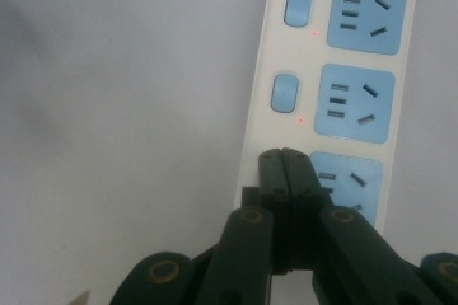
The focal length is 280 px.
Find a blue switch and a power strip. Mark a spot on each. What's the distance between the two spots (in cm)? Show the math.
Blue switch: at (285, 81), depth ≈ 13.3 cm
Power strip: at (325, 107), depth ≈ 13.2 cm
Gap in the image plane ≈ 2.2 cm
Depth gap = 13.3 − 13.2 = 0.1 cm
Straight-line distance = √(gap in the image plane² + depth gap²) = √(2.2² + 0.1²) = 2.2 cm
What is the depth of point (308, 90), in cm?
13.3
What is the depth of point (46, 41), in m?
0.169
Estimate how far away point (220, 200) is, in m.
0.162
